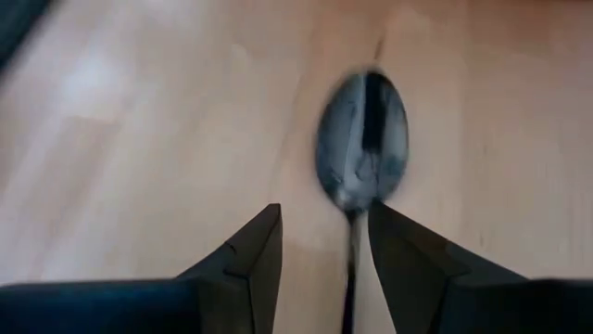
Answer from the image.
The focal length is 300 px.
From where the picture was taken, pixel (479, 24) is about 0.180 m away.
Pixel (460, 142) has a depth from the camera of 0.154 m.
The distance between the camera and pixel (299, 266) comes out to 0.137 m.
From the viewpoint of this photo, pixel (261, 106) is 0.169 m away.
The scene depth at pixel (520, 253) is 0.133 m.
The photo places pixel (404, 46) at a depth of 0.178 m.
